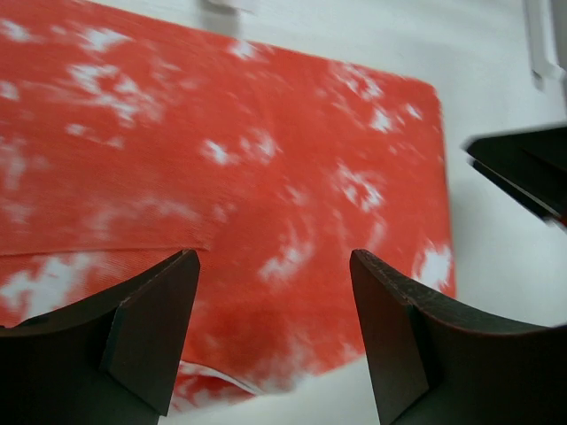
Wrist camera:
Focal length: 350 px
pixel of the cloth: (267, 159)
